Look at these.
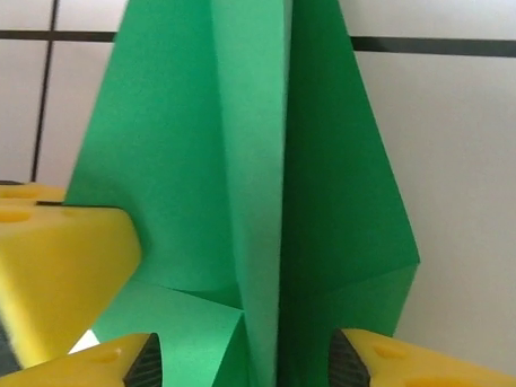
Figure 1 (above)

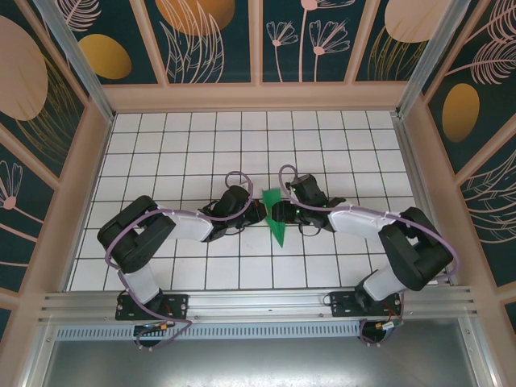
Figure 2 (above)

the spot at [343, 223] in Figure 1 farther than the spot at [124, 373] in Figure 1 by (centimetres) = 4
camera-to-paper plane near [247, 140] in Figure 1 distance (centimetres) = 10
